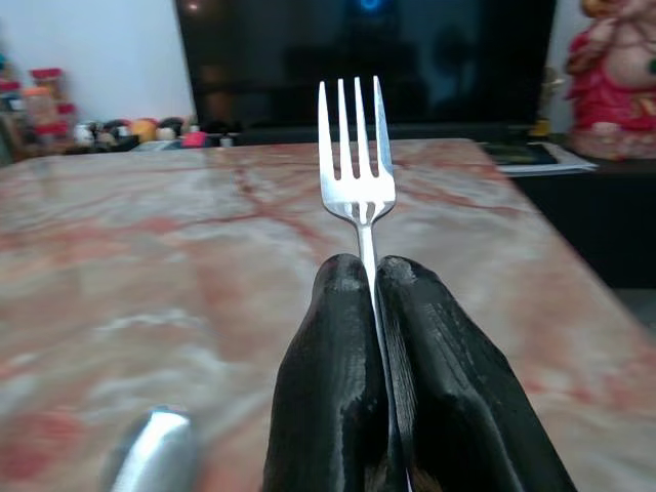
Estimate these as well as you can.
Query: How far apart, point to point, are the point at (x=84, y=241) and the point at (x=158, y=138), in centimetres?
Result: Roughly 109.7 centimetres in a straight line.
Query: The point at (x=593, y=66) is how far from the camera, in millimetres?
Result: I'd say 1067 millimetres.
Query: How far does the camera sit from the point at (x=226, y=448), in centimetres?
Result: The point at (x=226, y=448) sits about 20.4 centimetres away.
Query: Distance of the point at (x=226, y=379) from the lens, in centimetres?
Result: Roughly 24.5 centimetres from the viewpoint.
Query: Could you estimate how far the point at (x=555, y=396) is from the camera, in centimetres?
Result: It's roughly 21.9 centimetres from the lens.
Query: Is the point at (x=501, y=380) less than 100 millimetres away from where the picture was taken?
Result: Yes.
